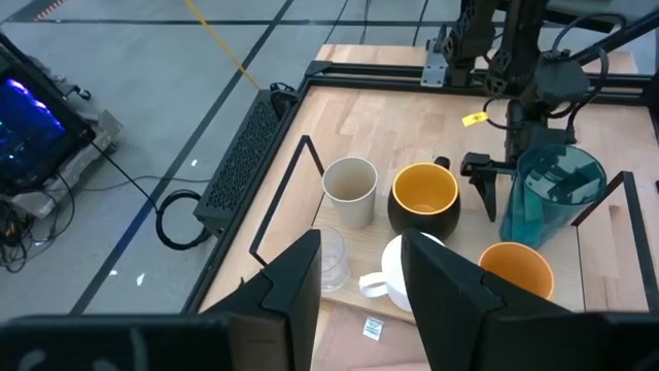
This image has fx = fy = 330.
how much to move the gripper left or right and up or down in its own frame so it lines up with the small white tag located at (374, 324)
right: 5.3 centimeters / down: 31.5 centimeters
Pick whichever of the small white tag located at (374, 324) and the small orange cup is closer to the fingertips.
the small orange cup
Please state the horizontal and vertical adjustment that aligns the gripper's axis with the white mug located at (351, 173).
right: 1.9 centimeters / down: 10.1 centimeters
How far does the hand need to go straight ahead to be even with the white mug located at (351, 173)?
40.3 centimeters
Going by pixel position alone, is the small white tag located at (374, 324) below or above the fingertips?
below
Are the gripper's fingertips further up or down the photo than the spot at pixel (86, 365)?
up
